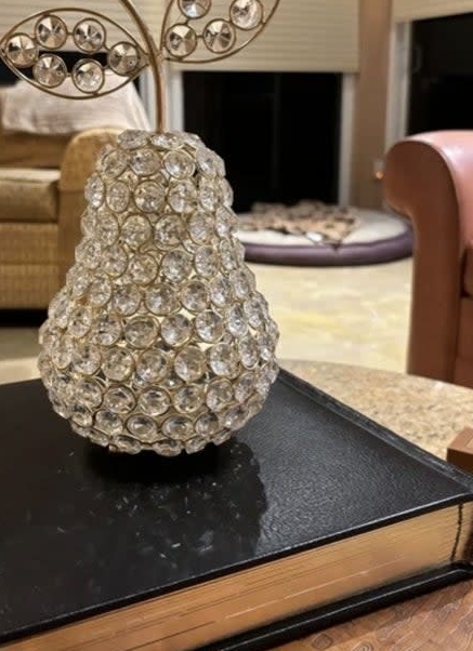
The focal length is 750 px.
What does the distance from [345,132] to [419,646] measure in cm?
419

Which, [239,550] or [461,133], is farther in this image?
[461,133]

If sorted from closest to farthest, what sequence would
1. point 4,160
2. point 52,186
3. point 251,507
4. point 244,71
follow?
point 251,507 < point 52,186 < point 4,160 < point 244,71

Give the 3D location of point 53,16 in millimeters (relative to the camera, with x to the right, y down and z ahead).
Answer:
(-126, -213, 496)

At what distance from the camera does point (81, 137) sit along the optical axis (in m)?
2.28

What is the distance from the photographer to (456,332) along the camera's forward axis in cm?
162

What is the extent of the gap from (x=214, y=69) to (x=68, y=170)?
2.06m

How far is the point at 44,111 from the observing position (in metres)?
2.73

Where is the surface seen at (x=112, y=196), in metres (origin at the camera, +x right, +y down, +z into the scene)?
(-0.09, -0.09, 0.52)

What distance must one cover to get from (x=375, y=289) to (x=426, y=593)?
7.99ft

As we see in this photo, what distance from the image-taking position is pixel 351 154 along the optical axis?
4455mm

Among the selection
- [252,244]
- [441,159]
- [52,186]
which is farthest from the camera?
[252,244]

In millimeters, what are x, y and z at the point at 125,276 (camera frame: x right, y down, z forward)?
(-77, -34, 513)

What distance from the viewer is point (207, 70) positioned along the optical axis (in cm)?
409

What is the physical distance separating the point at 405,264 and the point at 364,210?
1013 mm

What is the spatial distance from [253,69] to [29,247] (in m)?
2.12

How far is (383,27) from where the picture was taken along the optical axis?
4220 millimetres

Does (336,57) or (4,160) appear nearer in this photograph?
(4,160)

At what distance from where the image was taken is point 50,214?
2333 millimetres

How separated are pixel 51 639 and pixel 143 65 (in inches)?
14.9

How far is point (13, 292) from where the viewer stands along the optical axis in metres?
2.38

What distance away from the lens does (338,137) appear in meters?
4.44

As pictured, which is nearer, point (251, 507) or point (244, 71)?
point (251, 507)
